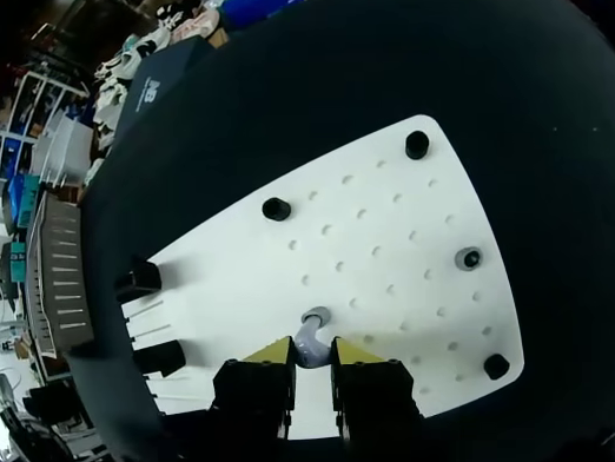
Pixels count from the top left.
Question: What depth does the camera see the flat white perforated board near (403, 244) at in inches? Round it.
Answer: 4 inches

Question: what depth is point (212, 58) at
Use inches. Round it.
Answer: 8 inches

Question: Where along the depth axis is point (405, 195), counting from the camera in inches? Round it.
Answer: 5 inches

Question: Checking: how far is point (411, 88) from my camera right now in inches? Round it.
Answer: 5 inches

Question: Checking: how far is point (504, 166) from my camera right now in inches? Round it.
Answer: 4 inches

